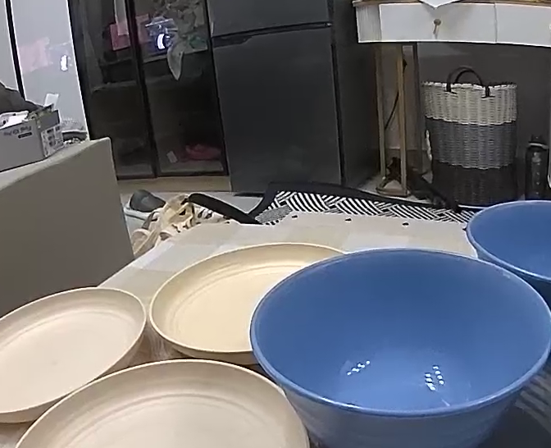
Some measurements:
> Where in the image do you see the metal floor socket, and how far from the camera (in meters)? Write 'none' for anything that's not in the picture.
none
> From the camera, how far is the dark grey fridge? [meters]
Write 'none' for anything that's not in the picture.
1.70
> Calculate the distance from point x=527, y=167 to point x=494, y=420. [meters]
1.68
> What's the depth of point x=135, y=313 in this frame? [meters]
0.46
> Give the pixel coordinates of the woven basket. Write 'none' for anything that's not in the picture.
x=468, y=131
